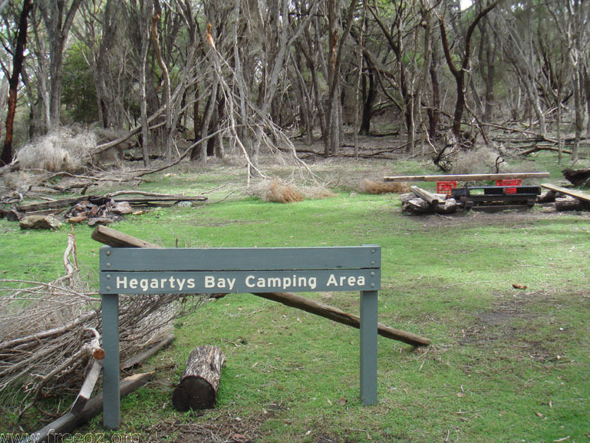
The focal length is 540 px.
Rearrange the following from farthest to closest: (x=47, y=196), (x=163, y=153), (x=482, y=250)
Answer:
(x=163, y=153) > (x=47, y=196) > (x=482, y=250)

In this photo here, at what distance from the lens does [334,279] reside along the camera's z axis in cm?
337

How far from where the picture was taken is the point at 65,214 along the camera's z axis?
1090 cm

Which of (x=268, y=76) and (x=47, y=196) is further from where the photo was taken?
(x=268, y=76)

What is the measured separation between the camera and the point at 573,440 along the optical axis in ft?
10.3

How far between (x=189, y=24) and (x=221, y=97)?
3.76m

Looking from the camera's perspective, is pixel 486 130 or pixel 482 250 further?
pixel 486 130

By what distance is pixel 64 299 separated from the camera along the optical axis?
4.06 metres

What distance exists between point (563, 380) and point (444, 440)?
48.7 inches

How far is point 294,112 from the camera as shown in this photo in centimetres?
3827

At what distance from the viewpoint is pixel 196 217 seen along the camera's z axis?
10841mm

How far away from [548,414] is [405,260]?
384 cm

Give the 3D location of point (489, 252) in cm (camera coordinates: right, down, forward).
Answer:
(270, 44, 751)

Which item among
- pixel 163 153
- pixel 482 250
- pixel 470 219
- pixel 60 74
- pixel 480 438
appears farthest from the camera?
pixel 163 153

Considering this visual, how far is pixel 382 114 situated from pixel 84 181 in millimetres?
27212

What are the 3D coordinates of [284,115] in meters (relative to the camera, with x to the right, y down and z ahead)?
(-0.73, -7.25, 37.15)

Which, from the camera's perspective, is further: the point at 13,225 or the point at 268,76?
the point at 268,76

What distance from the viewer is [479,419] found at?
3412mm

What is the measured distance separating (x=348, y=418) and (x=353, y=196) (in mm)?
10150

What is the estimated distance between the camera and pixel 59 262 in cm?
730

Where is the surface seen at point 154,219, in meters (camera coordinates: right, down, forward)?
(-2.76, -0.03, 10.67)

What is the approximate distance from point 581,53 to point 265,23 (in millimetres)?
11061

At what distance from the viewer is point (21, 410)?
141 inches
